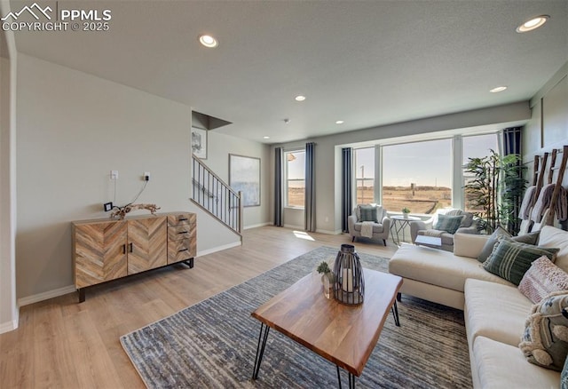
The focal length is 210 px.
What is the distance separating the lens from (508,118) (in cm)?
352

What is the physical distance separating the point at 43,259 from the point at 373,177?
6.10 meters

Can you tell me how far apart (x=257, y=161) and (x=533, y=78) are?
18.8 ft

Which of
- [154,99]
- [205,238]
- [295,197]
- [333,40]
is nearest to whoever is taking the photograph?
[333,40]

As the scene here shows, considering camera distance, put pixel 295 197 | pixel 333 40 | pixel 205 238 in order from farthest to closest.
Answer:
1. pixel 295 197
2. pixel 205 238
3. pixel 333 40

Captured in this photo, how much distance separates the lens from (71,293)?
255 centimetres

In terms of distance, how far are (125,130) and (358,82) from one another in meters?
3.30

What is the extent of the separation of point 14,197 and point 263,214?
211 inches

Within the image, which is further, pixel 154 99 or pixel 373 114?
pixel 373 114

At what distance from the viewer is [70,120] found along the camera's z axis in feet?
8.43

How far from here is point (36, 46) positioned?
2.15 meters

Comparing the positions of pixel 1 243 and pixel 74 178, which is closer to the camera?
pixel 1 243

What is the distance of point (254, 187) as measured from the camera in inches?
262

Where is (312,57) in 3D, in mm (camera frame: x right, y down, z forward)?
(312, -1485, 2287)

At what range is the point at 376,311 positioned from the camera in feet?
4.62

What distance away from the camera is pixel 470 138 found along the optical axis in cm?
441

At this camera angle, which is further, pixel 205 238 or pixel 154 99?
pixel 205 238

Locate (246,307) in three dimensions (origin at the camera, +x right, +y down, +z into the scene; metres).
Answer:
(-0.40, 1.20, 2.25)

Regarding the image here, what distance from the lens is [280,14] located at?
1727 mm

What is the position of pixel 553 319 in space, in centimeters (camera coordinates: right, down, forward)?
(131, 61, 103)

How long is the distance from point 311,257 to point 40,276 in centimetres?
356

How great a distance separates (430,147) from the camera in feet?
15.8

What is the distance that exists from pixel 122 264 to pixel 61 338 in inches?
34.3
